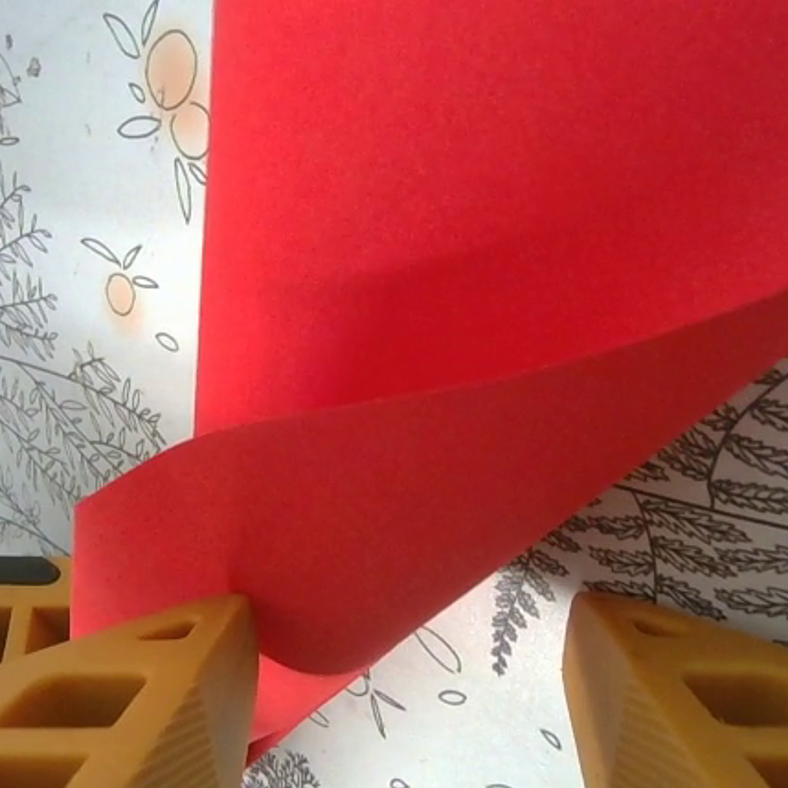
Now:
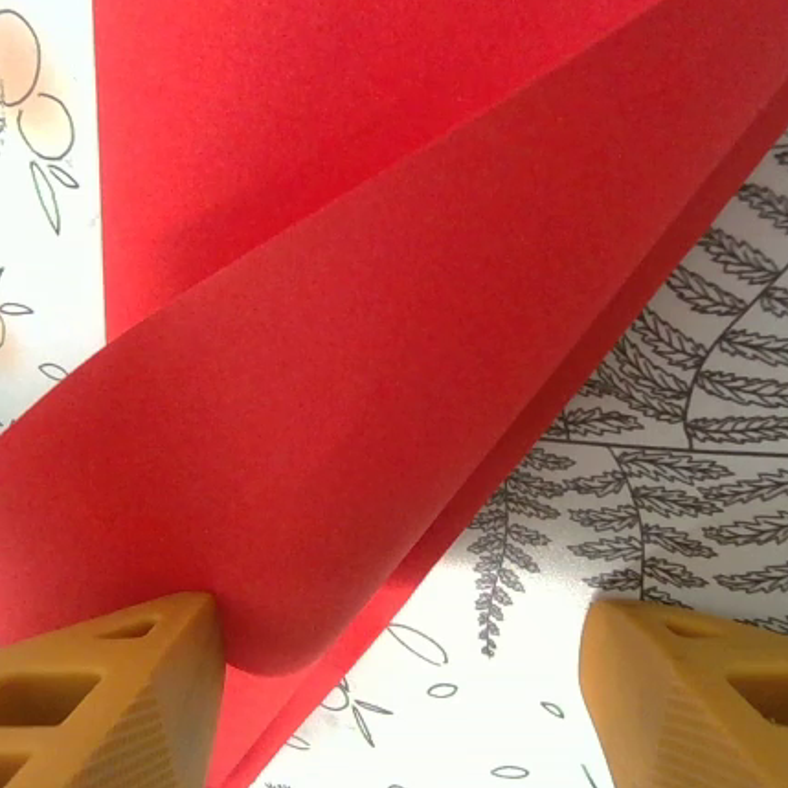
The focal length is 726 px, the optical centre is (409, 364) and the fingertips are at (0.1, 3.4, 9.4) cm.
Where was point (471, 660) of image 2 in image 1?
[482, 673]
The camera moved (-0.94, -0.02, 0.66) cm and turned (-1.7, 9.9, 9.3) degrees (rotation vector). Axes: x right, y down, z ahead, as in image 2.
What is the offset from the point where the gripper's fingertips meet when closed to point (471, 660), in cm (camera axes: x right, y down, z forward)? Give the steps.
In image 1: (482, 673)
Lens distortion: small
Corrected for the turn = (482, 673) rotated by (1.7, -9.9, -9.3) degrees = (403, 640)
Disparity in x = 403 − 471 = -68 px
Pixels from centre = 403 − 409 = -6 px
Depth = (focal length × move right − pixels from centre × move ahead) ÷ disparity = (726 × (-0.94) − (-6) × 0.66) ÷ (-68) = (-682.44 − (-3.96)) ÷ (-68) = -678.48 ÷ (-68) = 10.0 cm
Right of the camera = (x − centre x) × depth ÷ focal length = (471 − 409) × 10.0 ÷ 726 = 0.9 cm
Down from the camera = (y − centre y) × depth ÷ focal length = (660 − 364) × 10.0 ÷ 726 = 4.1 cm
From the fingertips = (right, down, depth) − fingertips = (0.9, 4.1, 10.0) − (0.1, 3.4, 9.4) = (0.8, 0.7, 0.6) cm
Between the fingers? yes
